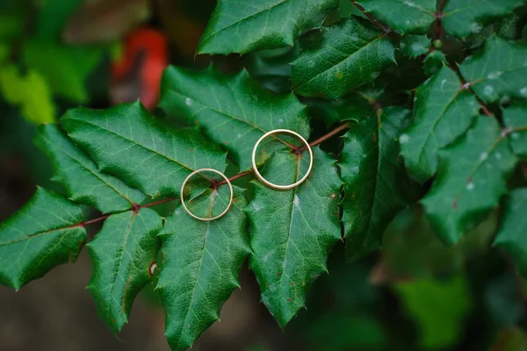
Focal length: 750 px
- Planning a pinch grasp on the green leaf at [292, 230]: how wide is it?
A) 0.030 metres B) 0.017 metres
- A)
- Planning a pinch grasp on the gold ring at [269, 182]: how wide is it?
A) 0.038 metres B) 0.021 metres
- B)
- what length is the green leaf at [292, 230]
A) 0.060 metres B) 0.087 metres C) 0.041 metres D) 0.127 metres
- A)
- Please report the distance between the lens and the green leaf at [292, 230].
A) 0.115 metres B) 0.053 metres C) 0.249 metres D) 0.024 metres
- C)
